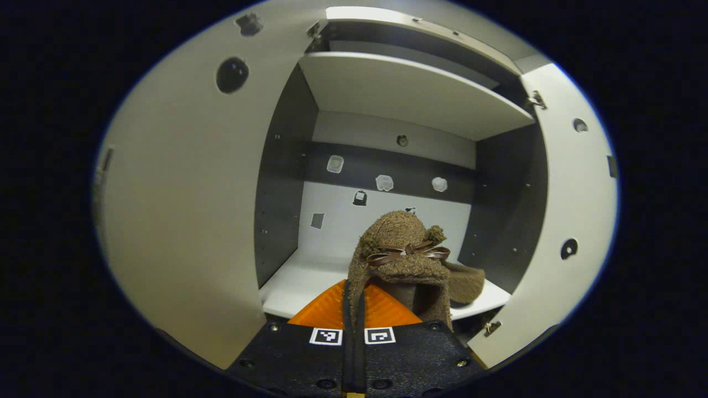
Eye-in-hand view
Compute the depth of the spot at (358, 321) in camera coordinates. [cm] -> That's 7.5cm.
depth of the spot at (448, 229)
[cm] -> Depth: 50.1cm.
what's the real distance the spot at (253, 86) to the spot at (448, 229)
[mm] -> Approximately 598mm.
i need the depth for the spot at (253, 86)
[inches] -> That's 4.2in.
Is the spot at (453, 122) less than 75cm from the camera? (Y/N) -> Y
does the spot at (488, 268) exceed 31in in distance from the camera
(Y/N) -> N
